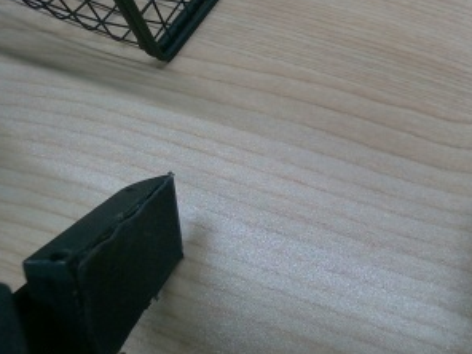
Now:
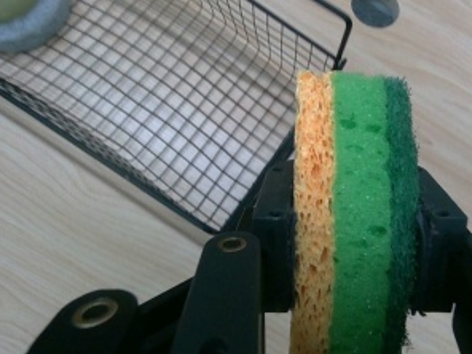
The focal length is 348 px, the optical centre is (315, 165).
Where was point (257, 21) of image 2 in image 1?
out of view
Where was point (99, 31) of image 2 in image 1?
out of view
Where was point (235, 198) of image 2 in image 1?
[172, 5]
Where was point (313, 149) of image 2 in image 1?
moved
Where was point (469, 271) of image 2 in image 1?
on the gripper
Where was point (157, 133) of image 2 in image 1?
out of view
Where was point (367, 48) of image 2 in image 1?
out of view
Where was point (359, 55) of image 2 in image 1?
out of view
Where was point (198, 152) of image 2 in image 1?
out of view
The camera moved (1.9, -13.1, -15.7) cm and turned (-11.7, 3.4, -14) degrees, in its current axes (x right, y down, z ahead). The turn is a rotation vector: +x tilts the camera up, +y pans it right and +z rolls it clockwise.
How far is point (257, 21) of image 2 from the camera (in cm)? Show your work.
Same point in image 1: out of view, so can't triangulate
Estimated depth: about 31.9 cm
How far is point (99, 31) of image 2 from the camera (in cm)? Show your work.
Same point in image 1: out of view, so can't triangulate
Estimated depth: about 29.5 cm
